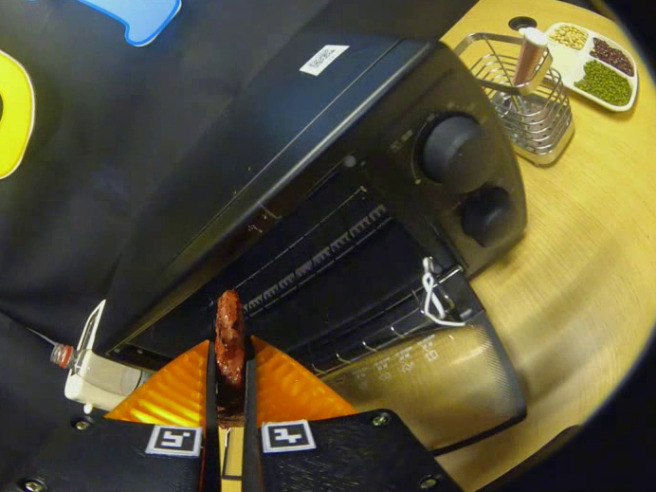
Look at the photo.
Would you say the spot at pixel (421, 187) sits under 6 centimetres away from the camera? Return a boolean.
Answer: False
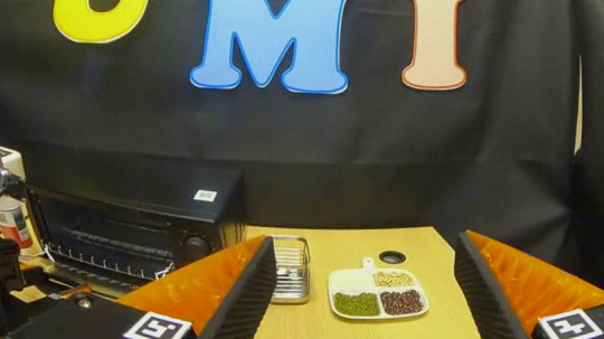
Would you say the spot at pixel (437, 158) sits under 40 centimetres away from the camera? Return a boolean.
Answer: False
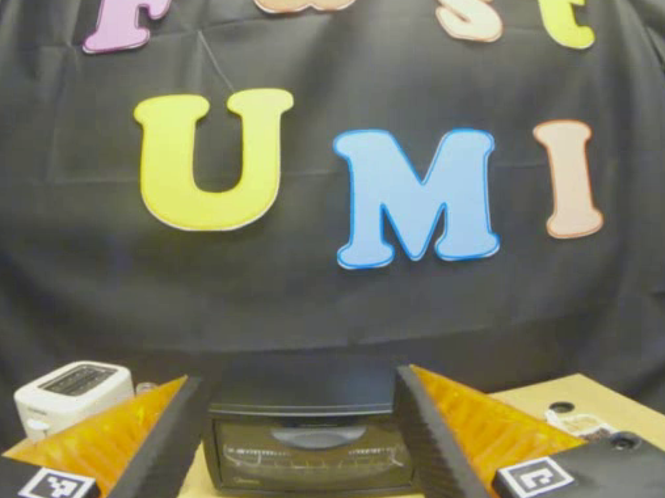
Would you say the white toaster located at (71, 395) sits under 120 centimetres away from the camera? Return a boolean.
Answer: True
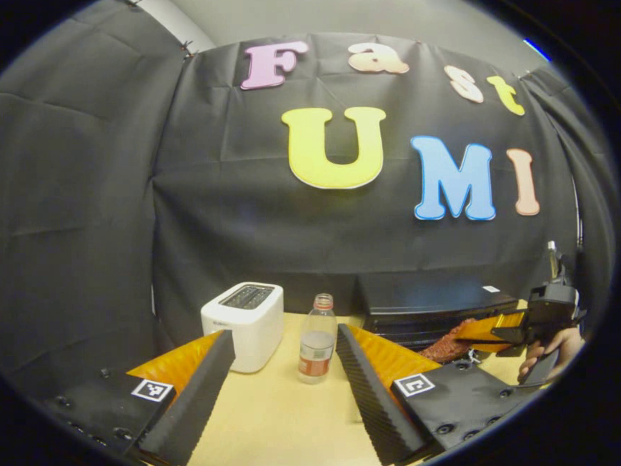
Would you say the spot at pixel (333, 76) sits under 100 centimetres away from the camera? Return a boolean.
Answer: True
